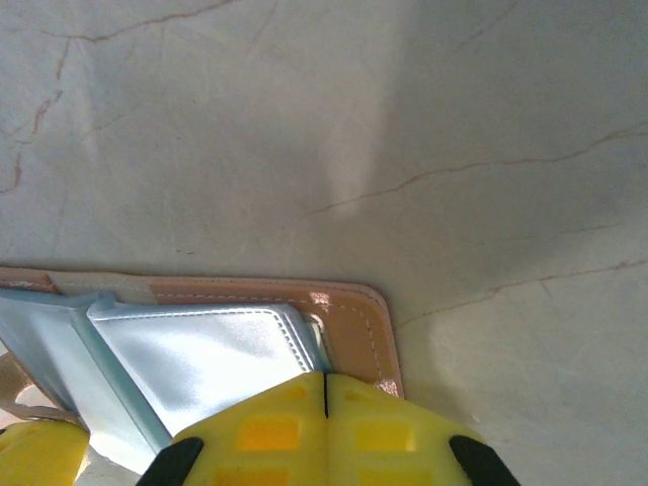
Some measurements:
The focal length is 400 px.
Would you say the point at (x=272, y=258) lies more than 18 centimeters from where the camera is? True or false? False.
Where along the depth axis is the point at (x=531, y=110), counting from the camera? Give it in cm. 5.1 centimeters from the camera.
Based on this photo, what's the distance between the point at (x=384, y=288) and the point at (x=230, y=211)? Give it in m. That's roughly 0.034 meters.
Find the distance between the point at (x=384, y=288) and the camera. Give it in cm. Roughly 7.6 centimeters.
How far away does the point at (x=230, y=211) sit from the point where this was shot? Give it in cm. I'd say 8.0 centimeters.
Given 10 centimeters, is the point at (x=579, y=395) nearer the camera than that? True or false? True.
